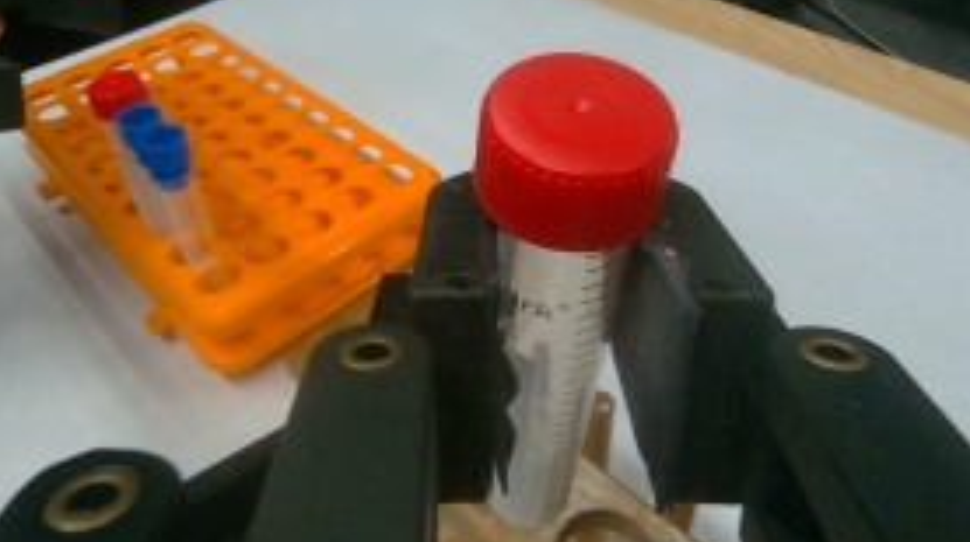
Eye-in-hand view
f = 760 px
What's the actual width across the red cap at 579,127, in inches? ~0.7 inches
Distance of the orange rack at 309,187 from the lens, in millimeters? ~347 millimeters
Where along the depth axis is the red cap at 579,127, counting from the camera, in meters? ~0.065 meters
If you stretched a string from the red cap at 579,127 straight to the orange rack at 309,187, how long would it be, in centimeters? ~29.4 centimeters
